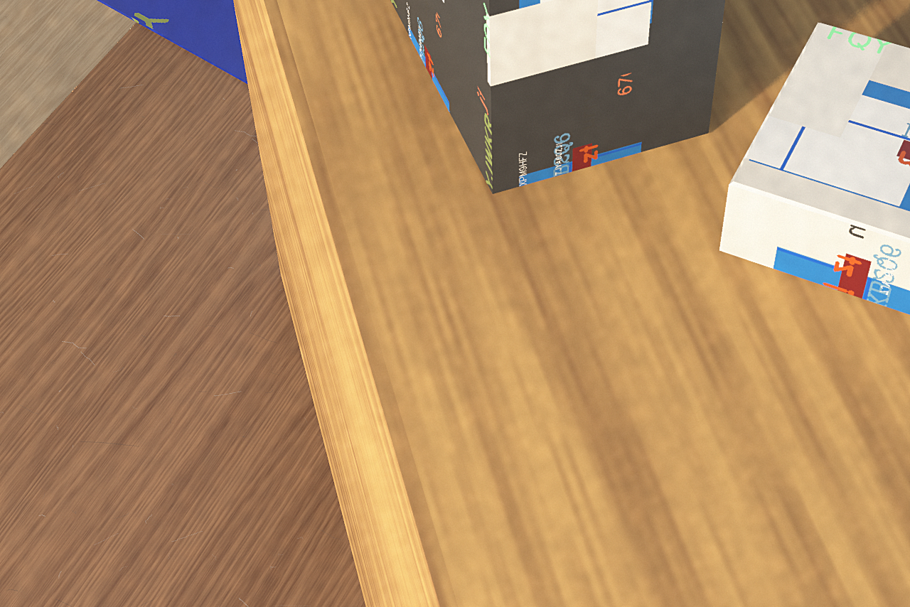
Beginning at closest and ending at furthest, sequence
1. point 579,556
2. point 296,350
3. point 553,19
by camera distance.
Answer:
point 579,556
point 553,19
point 296,350

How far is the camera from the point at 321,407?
0.717 meters

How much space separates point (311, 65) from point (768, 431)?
7.26 inches

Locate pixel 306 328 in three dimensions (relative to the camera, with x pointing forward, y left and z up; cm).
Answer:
(69.4, 6.5, -1.1)

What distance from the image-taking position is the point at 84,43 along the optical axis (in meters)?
1.508

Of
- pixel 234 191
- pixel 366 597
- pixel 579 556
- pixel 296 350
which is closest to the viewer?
pixel 579 556

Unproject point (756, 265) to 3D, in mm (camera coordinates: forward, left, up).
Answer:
(427, -81, 10)

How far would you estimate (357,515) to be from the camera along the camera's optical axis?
616mm

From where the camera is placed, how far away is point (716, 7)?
0.423 meters

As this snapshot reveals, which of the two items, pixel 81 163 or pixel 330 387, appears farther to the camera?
pixel 81 163

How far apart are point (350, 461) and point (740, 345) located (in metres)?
0.213

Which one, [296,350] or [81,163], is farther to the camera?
[81,163]

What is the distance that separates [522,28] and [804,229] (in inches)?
3.49

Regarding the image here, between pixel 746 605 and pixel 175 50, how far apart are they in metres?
0.684

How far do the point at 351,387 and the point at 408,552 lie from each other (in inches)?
3.48

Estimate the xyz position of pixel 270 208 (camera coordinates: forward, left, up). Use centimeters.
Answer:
(79.2, 9.2, 4.7)

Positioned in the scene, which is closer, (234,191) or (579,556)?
(579,556)

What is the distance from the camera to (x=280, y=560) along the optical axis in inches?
28.79

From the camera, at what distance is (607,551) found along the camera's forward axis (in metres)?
0.371

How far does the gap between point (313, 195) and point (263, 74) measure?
139 mm

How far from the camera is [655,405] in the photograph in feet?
1.306

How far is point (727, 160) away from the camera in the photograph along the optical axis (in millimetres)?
453

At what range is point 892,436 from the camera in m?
0.390
